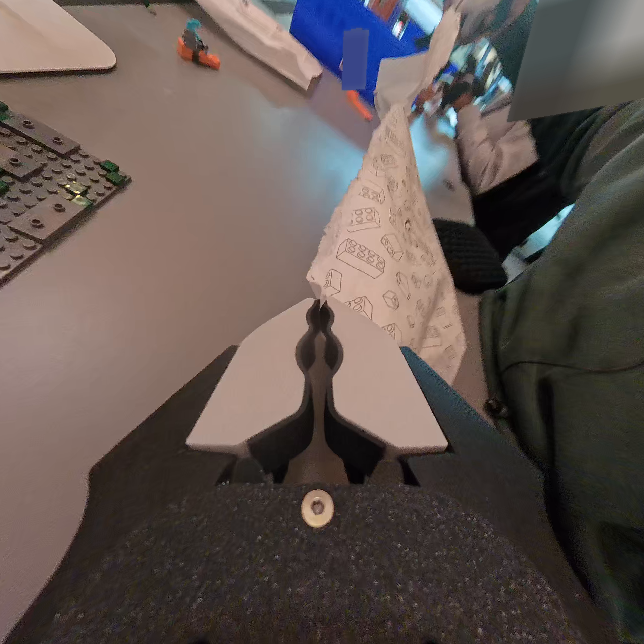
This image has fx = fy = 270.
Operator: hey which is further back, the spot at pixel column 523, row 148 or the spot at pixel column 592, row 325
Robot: the spot at pixel column 523, row 148
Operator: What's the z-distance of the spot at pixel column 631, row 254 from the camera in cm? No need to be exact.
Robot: about 25cm
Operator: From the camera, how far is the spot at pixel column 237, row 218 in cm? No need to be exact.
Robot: about 23cm
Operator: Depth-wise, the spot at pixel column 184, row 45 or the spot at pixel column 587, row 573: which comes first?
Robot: the spot at pixel column 587, row 573
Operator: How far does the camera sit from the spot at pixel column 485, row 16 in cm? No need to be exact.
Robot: about 34cm
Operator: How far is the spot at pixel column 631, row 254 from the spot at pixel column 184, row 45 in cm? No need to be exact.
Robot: about 50cm
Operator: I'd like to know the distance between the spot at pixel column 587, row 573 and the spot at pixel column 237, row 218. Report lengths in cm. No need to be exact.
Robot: about 39cm
